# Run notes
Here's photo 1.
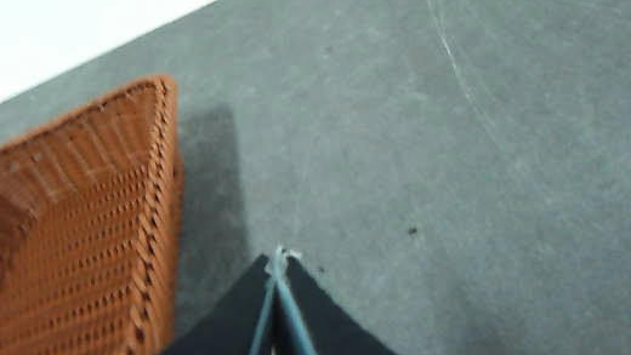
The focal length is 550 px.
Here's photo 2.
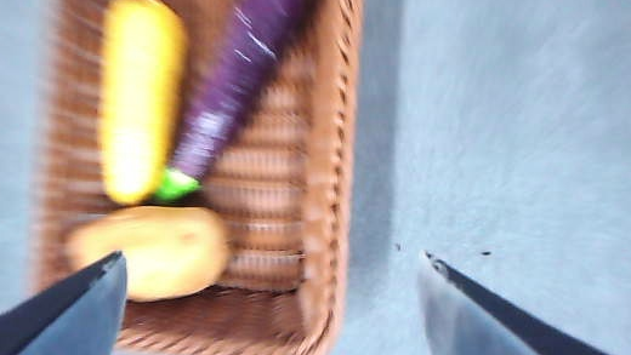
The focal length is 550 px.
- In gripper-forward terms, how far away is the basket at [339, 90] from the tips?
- 18.2 centimetres
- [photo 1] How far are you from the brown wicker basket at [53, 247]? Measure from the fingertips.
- 30.9 centimetres
